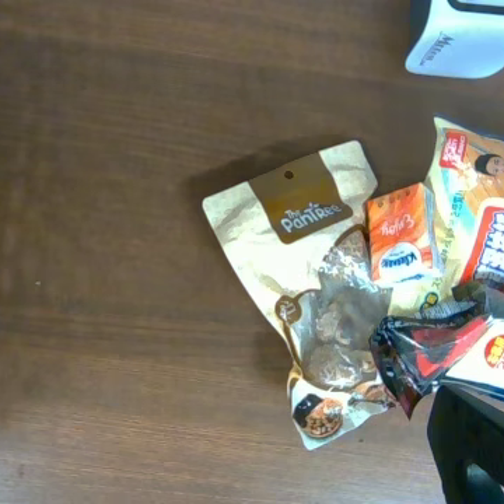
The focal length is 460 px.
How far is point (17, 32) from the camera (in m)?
0.413
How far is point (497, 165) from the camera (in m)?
0.346
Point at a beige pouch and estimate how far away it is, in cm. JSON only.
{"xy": [287, 217], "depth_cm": 36.9}
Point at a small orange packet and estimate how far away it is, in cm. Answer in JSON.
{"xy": [406, 261], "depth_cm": 35.1}
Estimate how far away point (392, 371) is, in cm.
35.5
